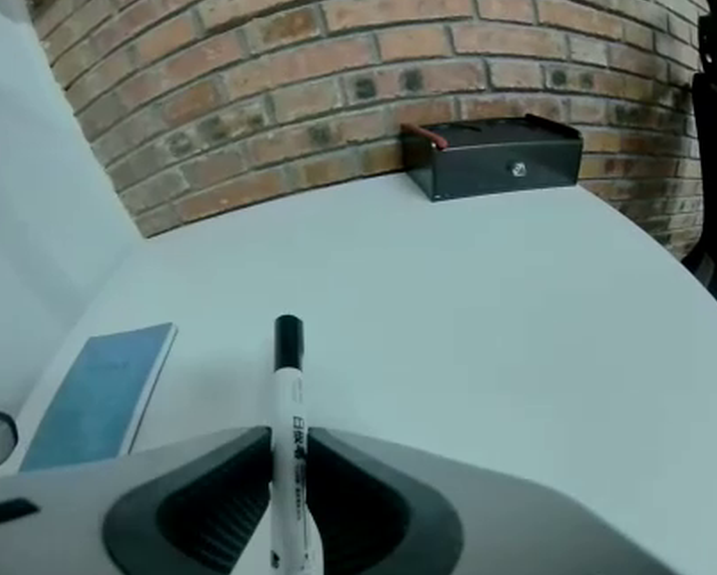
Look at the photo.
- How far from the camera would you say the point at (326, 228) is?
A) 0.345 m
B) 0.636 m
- A)
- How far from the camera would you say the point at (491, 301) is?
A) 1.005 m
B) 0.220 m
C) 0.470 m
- B)
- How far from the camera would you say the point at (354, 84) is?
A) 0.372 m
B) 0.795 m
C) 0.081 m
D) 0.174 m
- A)
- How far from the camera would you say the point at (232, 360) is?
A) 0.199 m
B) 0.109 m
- A)
